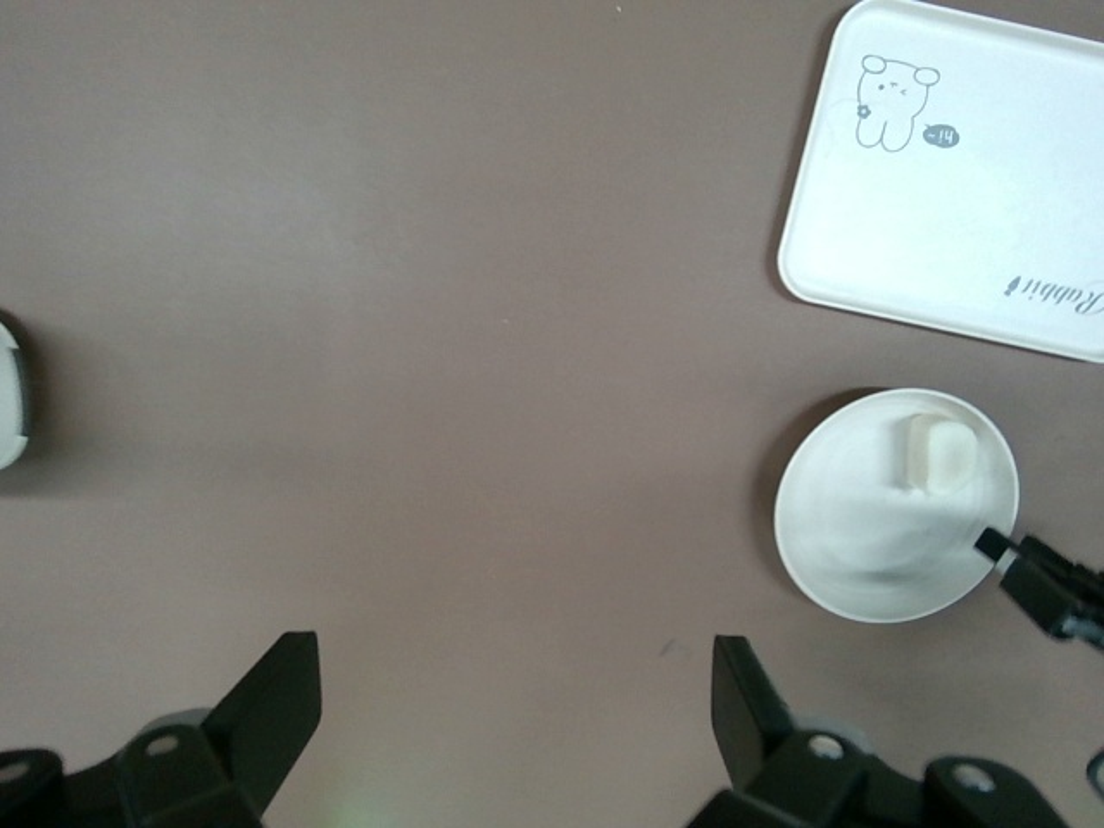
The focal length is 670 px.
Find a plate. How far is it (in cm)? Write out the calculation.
Position in the image: (875, 547)
Edges: (807, 595), (985, 417)
Span in the image = √((985 − 807)² + (595 − 417)²) = 252 px
True span ≈ 20.2 cm
Depth = focal length × true span ÷ span in the image = 670 × 20.2 ÷ 252 = 53.7 cm
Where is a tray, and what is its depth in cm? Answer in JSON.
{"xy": [949, 202], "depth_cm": 51.1}
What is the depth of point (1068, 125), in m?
0.499
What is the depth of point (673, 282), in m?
0.525
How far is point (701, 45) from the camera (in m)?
0.491
